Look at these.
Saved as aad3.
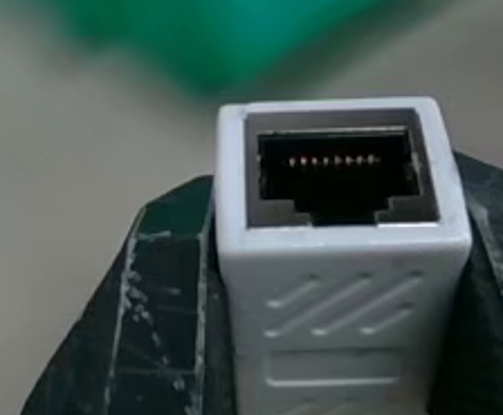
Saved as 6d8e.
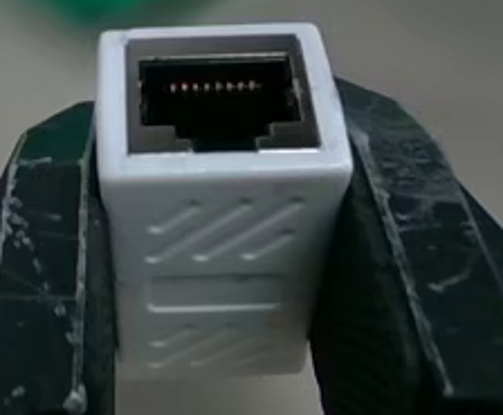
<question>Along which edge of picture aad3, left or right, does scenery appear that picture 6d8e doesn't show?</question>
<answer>left</answer>
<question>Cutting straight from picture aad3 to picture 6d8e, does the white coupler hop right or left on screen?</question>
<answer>left</answer>
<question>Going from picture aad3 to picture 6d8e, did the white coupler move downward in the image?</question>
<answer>no</answer>
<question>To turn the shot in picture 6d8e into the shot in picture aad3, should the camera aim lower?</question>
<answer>no</answer>
